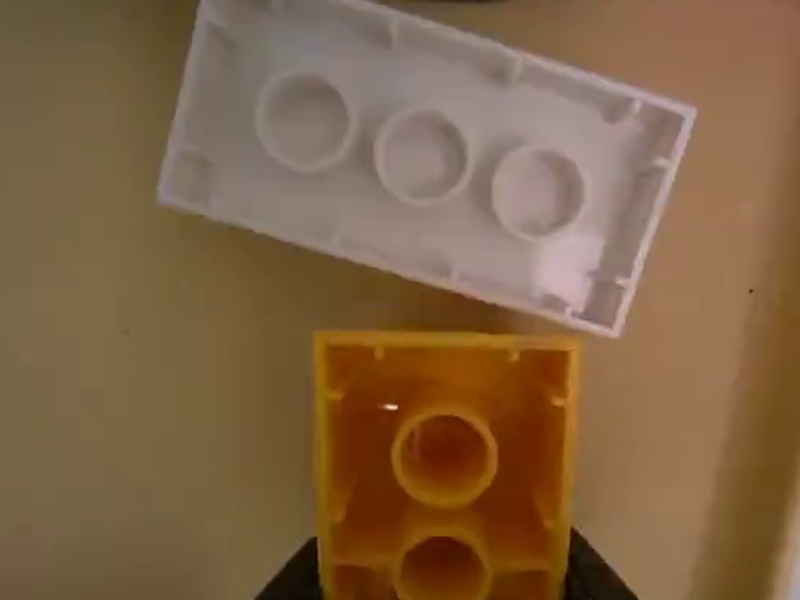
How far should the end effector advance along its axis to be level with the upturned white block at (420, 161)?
1.2 cm.

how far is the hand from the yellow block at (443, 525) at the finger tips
2.0 cm.

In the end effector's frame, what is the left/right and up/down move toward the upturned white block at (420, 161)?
Left 0.3 cm, up 5.9 cm.

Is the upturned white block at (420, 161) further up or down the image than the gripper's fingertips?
Up.

